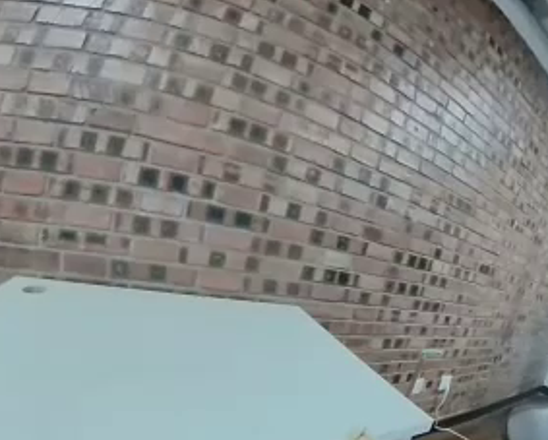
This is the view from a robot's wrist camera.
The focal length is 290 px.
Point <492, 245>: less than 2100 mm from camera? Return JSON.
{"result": true}
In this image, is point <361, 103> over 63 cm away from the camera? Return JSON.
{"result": true}
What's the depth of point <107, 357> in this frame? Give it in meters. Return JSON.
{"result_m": 0.413}
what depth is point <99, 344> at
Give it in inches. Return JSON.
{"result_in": 17.7}
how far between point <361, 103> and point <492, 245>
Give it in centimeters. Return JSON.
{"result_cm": 98.3}
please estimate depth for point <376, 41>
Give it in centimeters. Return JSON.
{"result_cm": 93.2}
